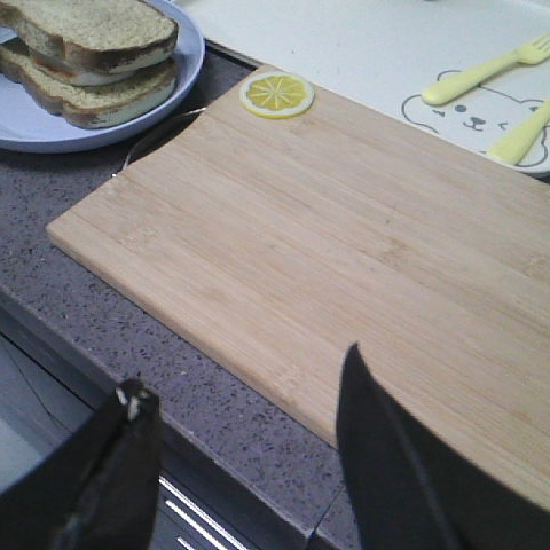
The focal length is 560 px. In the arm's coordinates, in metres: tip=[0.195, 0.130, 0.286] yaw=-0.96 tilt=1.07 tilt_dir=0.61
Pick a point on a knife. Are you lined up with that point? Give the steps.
Knife: pixel (513, 146)
Where the gripper would land if lowered vertically: below the image
Gap right in the image ≈ 0.204 m
Gap up in the image ≈ 0.287 m
Image right, in the arm's axes = (cos(yaw), sin(yaw)) = (cos(-0.96), sin(-0.96)) = (0.574, -0.819)
Image up, in the arm's axes = (-sin(yaw), cos(yaw)) = (0.819, 0.574)
Move = gap right · image right + gap up · image up = 0.204 · (0.574, -0.819) + 0.287 · (0.819, 0.574) = (0.352, -0.002) m
Goal = tip + move = (0.195, 0.130) + (0.352, -0.002) = (0.547, 0.128) m
Distance to move = √(0.352² + (-0.002)²) = 0.352 m
Lined up (within 0.02 m)? 0.352 ≥ 0.02, so no
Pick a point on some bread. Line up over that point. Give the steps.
Bread: pixel (114, 103)
Where the gripper would land if lowered vertically: below the image
Gap right in the image ≈ -0.095 m
Gap up in the image ≈ 0.326 m
Image right, in the arm's axes = (cos(yaw), sin(yaw)) = (cos(-0.96), sin(-0.96)) = (0.574, -0.819)
Image up, in the arm's axes = (-sin(yaw), cos(yaw)) = (0.819, 0.574)
Move = gap right · image right + gap up · image up = -0.095 · (0.574, -0.819) + 0.326 · (0.819, 0.574) = (0.212, 0.265) m
Goal = tip + move = (0.195, 0.130) + (0.212, 0.265) = (0.407, 0.395) m
Distance to move = √(0.212² + 0.265²) = 0.339 m
Lined up to begin with (within 0.02 m)? 0.339 ≥ 0.02, so no
